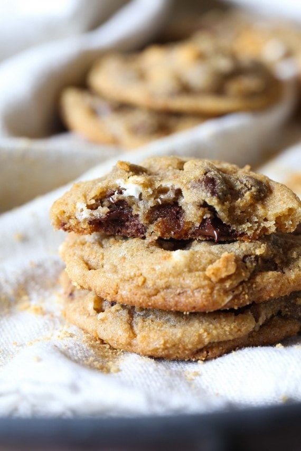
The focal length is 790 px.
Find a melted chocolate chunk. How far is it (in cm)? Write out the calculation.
Position in the image: (120, 221)
Opposite edges: (90, 219), (144, 226)
Span in the image = √((144 − 90)² + (226 − 219)²) = 54 px
Physical span ≈ 1.6 cm
Distance = focal length × physical span / span in the image = 790 × 1.6 / 54 = 23.4 cm
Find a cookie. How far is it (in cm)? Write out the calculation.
Position in the image: (181, 325)
Opposite edges: (67, 319), (298, 330)
Span in the image = √((298 − 67)² + (330 − 319)²) = 231 px
Physical span ≈ 6.8 cm
Distance = focal length × physical span / span in the image = 790 × 6.8 / 231 = 23.3 cm
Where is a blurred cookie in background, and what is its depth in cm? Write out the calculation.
Position in the image: (118, 120)
Opposite edges: (60, 111), (201, 122)
Span in the image = √((201 − 60)² + (122 − 111)²) = 141 px
Physical span ≈ 6.4 cm
Distance = focal length × physical span / span in the image = 790 × 6.4 / 141 = 35.9 cm
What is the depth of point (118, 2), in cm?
43.1
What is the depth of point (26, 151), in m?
0.32
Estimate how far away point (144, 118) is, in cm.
35.6
